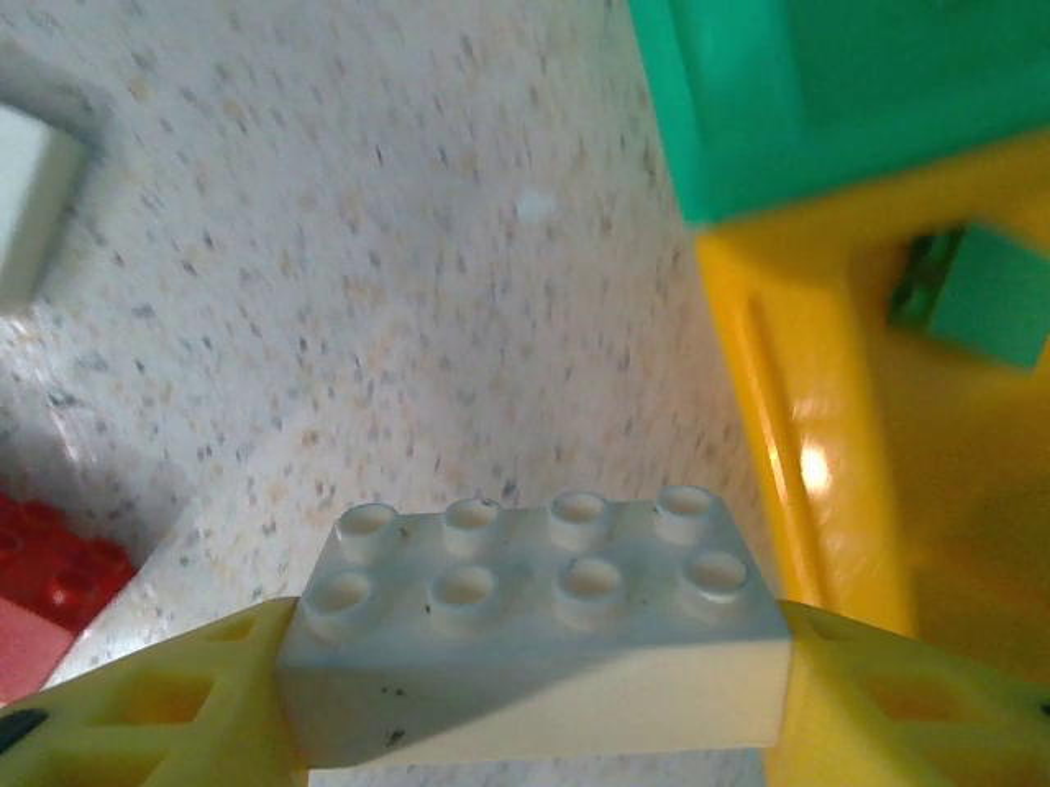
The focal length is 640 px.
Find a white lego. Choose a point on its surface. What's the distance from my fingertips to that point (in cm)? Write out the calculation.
Where the fingertips would meet: at (536, 638), depth ≈ 9.3 cm
White lego: at (584, 623), depth ≈ 7.5 cm
Ahead = object depth - fingertip depth = 7.5 - 9.3 = -1.8 cm
Right of the fingertips ≈ 0.5 cm
Down from the fingertips ≈ -0.8 cm
Distance = sqrt(ahead^2 + right^2 + down^2) = sqrt((-1.8)^2 + 0.5^2 + (-0.8)^2) = 2.0 cm
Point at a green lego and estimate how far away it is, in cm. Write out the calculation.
Pixel: (975, 287)
Opposite edges: (961, 344), (1000, 233)
Span in pixels = sqrt((1000 - 961)^2 + (344 - 233)^2) = 118 px
Physical span ≈ 3.0 cm
Distance = focal length * physical span / span in pixels = 640 * 3.0 / 118 = 16.3 cm
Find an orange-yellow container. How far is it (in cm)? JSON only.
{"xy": [903, 446], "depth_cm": 18.7}
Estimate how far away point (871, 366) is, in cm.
18.1
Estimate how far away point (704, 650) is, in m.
0.073
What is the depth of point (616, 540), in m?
0.088
